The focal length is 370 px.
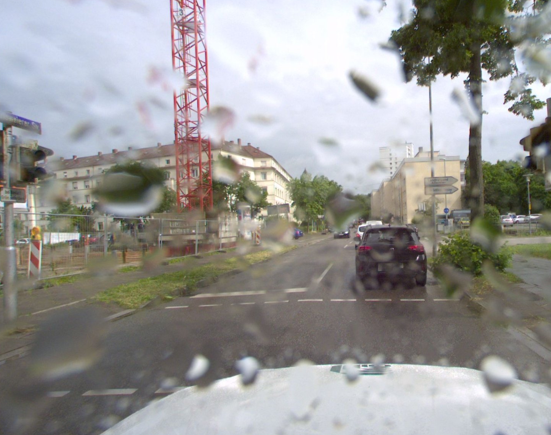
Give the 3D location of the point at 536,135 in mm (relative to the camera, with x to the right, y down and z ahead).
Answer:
(3935, -1239, 4902)

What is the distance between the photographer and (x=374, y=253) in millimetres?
8491

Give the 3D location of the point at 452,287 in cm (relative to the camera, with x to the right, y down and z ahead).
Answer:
(420, 165, 805)

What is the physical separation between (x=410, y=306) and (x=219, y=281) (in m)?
6.49

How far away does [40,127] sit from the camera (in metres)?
7.40

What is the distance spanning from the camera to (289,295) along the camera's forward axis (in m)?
8.38

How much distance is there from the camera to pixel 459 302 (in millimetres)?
8579

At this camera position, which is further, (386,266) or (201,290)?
(201,290)

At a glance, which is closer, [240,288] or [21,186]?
[21,186]

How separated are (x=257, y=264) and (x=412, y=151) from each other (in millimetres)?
8360

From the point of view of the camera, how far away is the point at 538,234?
25.0 m

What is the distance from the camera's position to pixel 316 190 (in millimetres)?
63907

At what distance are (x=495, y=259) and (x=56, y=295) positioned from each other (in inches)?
411

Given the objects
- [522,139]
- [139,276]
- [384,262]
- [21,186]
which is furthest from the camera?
[139,276]

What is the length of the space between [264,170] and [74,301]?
71765mm

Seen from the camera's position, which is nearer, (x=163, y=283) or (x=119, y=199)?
(x=163, y=283)

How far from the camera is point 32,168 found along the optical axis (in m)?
6.96

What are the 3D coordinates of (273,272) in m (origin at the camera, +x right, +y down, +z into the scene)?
(0.04, 1.93, 13.29)

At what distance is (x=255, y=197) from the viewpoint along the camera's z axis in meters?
51.6

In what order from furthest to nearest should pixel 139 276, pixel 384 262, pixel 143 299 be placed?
pixel 139 276, pixel 143 299, pixel 384 262

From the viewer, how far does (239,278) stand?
12.3 metres

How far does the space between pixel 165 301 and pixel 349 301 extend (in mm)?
4247

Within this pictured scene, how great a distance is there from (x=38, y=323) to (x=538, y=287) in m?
9.17
